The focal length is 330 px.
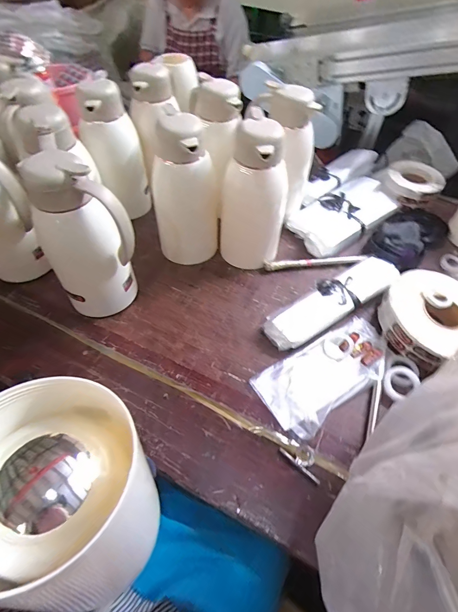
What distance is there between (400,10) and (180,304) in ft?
5.27

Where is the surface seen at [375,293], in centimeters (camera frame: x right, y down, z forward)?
(29.3, -2.5, 65.1)

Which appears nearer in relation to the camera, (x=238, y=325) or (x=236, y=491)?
(x=236, y=491)

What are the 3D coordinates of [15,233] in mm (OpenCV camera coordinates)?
(-390, -133, 597)

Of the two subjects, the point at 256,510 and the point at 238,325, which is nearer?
the point at 256,510

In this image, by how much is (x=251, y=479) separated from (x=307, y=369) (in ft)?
0.68

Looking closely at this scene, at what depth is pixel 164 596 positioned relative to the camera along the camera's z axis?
0.43 m

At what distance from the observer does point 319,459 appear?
0.50 m

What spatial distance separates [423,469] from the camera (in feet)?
0.99

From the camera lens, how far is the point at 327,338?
62.8cm

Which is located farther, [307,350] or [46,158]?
[307,350]

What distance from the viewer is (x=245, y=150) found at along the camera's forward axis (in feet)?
1.93

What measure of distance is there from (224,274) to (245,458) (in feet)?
1.24

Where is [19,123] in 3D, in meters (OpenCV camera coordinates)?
(-0.348, -0.302, 0.542)

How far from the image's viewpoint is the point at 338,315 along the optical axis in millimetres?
630

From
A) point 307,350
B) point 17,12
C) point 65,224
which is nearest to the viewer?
point 65,224

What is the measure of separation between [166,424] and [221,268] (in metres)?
0.35

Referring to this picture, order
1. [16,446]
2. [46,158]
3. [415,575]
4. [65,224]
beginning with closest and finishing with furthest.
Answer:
[16,446] < [415,575] < [46,158] < [65,224]

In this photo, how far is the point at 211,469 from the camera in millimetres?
494

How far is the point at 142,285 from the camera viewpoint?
26.00 inches

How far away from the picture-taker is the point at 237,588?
1.450ft

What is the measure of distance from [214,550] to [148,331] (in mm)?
360

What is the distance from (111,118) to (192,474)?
67.9 cm
